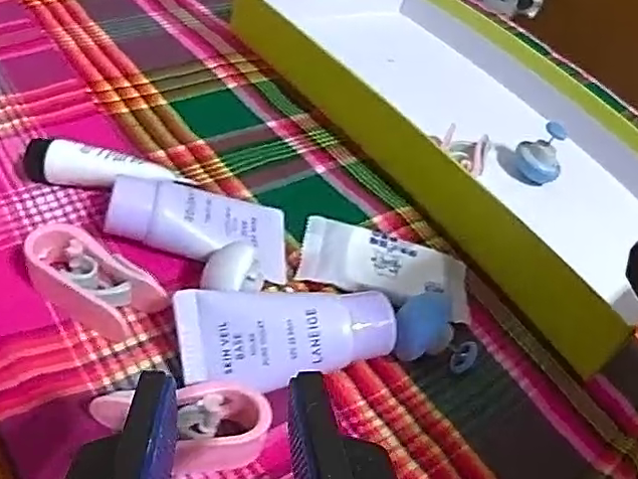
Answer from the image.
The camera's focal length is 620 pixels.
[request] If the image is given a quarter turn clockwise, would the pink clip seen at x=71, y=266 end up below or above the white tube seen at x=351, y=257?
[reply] above
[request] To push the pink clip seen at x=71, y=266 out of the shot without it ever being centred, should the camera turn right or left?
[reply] right
